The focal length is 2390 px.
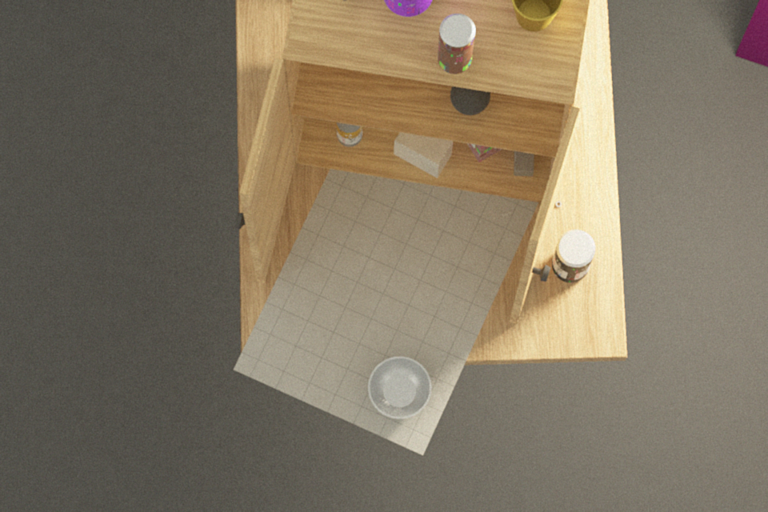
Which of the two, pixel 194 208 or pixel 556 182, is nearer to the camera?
pixel 556 182

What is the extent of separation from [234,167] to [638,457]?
3.434 feet

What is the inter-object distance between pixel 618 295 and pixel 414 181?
1.349 feet

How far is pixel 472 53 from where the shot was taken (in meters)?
3.642

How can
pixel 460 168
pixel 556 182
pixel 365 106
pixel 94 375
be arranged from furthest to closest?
pixel 94 375 > pixel 460 168 > pixel 365 106 > pixel 556 182

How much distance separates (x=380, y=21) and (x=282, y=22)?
627 millimetres

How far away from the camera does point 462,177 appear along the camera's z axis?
13.862 ft

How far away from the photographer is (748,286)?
5.015 meters

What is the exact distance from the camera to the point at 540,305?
4173 mm

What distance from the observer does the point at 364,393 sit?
413.2cm

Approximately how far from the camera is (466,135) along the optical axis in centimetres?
395.1

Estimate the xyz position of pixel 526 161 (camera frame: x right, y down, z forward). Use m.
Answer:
(0.250, -0.167, 4.202)

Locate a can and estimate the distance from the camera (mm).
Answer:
(573, 256), 4069 mm

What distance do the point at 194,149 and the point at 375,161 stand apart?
94.0 centimetres

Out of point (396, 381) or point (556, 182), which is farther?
point (396, 381)

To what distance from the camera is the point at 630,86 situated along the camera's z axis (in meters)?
5.125

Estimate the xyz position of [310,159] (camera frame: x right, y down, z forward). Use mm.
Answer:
(-130, -171, 4232)

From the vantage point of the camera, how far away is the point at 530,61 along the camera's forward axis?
3.688 m

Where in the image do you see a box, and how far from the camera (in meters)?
[423, 152], 4.151 meters
